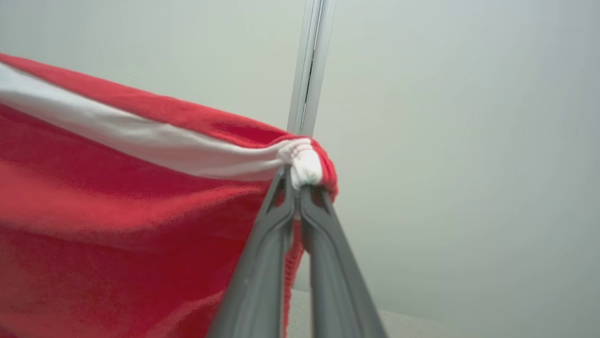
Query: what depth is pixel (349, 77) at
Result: Around 65.0 cm.
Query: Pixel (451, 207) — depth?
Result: Around 66.0 cm.
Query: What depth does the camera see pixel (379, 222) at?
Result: Around 70.3 cm.
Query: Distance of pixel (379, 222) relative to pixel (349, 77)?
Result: Around 37.9 cm.
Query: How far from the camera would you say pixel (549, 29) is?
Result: Around 54.5 cm.
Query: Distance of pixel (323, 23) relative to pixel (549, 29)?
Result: Around 50.2 cm.
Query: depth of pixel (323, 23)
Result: Around 63.8 cm.
